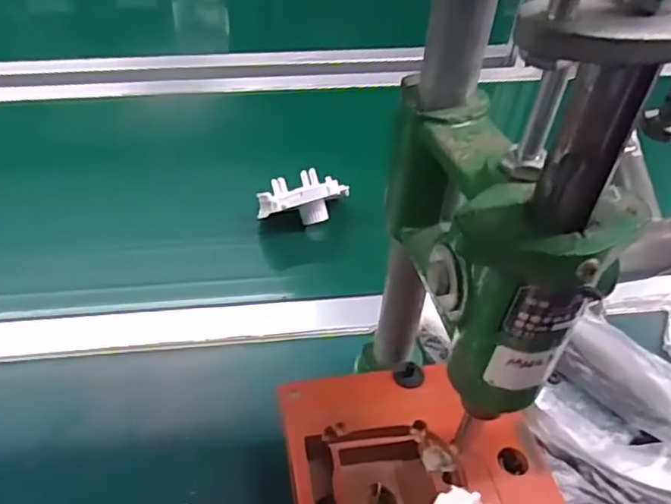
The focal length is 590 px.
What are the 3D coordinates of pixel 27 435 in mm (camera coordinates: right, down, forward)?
(-222, 132, 407)

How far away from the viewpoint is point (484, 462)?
0.358 m

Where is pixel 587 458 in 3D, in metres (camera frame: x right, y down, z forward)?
(0.167, 0.137, 0.403)

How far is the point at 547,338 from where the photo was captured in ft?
0.787

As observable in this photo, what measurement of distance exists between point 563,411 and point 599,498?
0.061 metres

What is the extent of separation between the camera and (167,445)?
41.2 cm

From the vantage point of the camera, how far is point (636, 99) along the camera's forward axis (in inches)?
7.18

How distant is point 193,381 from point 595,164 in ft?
1.137

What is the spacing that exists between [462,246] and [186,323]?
336 mm

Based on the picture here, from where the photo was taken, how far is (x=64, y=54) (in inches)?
44.96

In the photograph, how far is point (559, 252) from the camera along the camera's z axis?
21.3 cm

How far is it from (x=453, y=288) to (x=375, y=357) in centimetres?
19.1

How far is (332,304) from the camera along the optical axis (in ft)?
1.731

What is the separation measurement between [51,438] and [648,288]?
0.598 metres

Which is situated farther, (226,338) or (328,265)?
(328,265)

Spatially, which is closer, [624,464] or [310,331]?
[624,464]

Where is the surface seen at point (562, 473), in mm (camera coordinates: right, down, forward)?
(147, 144, 394)

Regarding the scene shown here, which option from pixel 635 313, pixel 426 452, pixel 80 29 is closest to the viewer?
pixel 426 452

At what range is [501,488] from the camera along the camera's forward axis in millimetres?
347

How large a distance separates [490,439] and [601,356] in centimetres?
15.3

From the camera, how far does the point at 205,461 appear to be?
1.343ft

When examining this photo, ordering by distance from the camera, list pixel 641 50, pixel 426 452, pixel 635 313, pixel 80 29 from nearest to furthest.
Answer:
pixel 641 50, pixel 426 452, pixel 635 313, pixel 80 29

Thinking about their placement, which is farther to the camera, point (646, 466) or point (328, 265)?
point (328, 265)
